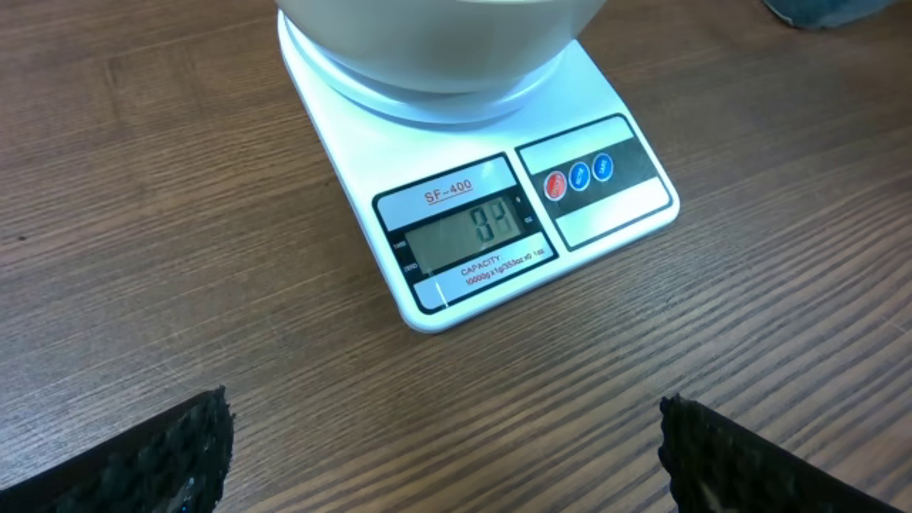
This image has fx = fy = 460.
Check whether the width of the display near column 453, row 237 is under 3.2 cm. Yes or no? Yes.
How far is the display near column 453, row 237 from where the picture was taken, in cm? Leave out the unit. 20.0
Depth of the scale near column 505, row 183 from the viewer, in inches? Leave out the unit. 8.4
